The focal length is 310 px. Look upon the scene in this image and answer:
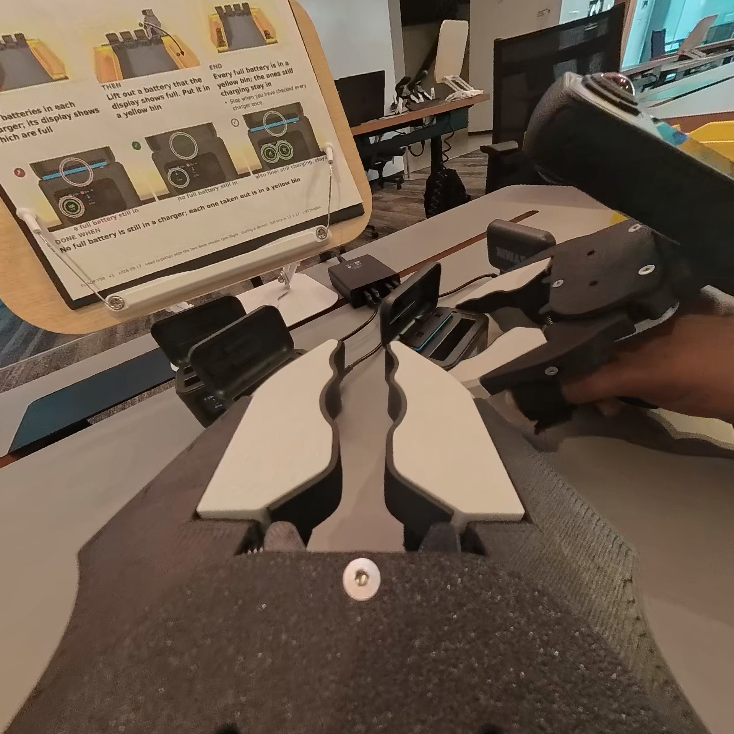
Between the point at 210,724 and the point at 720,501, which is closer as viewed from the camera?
the point at 210,724

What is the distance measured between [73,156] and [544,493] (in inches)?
15.32

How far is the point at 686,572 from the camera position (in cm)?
14.4

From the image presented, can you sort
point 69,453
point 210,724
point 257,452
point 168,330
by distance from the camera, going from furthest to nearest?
1. point 69,453
2. point 168,330
3. point 257,452
4. point 210,724

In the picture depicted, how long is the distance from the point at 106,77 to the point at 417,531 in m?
0.40

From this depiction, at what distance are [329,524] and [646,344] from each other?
0.20 metres

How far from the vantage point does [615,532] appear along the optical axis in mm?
155

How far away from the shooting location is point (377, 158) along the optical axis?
4.10 meters

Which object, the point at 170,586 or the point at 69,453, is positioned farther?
the point at 69,453

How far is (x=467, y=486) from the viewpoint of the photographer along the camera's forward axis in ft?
0.23

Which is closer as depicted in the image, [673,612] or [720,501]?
[673,612]

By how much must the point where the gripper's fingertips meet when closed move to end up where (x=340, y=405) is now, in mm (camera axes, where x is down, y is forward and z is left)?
(39, 99, 20)

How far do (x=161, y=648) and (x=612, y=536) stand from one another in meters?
0.18

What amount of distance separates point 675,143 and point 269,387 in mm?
163

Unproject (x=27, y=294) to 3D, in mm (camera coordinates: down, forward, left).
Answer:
(-59, 252, 278)

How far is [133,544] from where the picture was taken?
2.22 inches

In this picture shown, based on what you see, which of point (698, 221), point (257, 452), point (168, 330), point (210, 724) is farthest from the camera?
point (168, 330)

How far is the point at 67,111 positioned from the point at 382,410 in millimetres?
350

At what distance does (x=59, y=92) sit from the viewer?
0.24 m

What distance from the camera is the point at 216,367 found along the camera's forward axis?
0.23 meters

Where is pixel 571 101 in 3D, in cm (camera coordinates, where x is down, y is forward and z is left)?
(-9.3, 10.8, -7.2)

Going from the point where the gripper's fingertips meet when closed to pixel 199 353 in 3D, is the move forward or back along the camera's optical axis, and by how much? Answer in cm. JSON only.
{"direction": "forward", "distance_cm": 7.2}

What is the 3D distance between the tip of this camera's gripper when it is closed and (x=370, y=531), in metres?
0.12

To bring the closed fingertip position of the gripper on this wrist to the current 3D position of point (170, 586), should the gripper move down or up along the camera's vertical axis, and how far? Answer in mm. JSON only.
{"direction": "down", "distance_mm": 46}

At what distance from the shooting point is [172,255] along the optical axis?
0.28m

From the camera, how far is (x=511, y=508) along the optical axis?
64 mm

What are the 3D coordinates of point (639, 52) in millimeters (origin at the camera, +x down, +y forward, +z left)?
(-4302, 4208, -3717)
